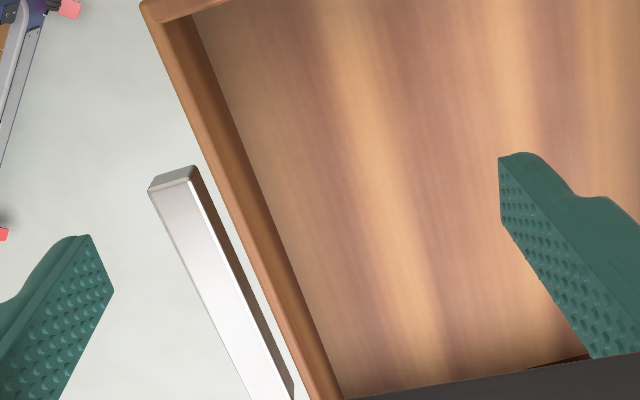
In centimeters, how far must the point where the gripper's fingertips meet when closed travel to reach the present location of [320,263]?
11.2

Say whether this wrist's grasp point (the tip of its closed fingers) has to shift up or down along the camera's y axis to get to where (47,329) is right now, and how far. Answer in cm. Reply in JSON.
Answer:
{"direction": "down", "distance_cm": 2.1}

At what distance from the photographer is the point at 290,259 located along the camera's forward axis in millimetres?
261

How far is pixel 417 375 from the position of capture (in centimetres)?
29.5

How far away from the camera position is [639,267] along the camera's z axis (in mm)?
93

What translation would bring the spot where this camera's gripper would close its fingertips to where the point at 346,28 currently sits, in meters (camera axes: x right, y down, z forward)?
(0.017, -0.074, 0.062)

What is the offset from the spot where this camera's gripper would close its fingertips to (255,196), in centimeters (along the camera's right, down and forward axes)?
(-2.0, -0.9, 7.7)

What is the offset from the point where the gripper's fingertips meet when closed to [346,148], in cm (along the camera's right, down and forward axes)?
(1.8, -2.9, 8.4)

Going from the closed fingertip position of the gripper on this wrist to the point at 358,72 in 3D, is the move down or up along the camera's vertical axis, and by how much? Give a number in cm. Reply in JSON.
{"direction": "up", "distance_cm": 5.9}

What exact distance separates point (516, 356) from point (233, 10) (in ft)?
0.727

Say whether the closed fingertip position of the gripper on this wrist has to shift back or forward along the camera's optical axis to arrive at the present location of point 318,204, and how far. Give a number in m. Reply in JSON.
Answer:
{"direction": "forward", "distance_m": 0.096}

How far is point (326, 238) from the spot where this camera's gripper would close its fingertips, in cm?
10.5

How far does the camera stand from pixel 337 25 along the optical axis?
214 mm

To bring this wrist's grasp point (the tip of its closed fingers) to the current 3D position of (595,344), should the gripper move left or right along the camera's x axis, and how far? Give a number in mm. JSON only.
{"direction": "right", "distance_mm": 57}

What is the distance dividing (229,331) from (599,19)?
7.62 inches

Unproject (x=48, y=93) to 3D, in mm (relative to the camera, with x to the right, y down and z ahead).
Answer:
(-522, -205, 1063)

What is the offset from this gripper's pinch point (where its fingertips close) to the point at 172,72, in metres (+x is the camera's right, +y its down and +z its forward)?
(-0.041, -0.048, 0.024)

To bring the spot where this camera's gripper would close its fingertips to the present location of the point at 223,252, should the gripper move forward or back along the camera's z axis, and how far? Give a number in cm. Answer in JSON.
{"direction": "forward", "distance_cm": 6.2}

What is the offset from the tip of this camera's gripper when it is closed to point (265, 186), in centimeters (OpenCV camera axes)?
(-1.8, -1.3, 9.1)

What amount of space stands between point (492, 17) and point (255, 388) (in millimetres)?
184
